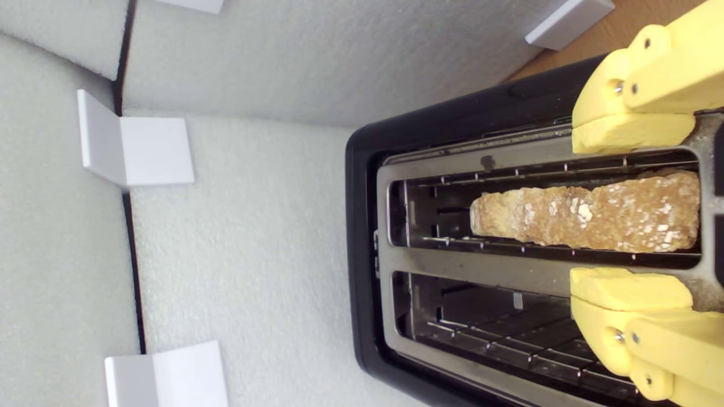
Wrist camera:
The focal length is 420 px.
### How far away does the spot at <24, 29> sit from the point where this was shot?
30.0 cm.

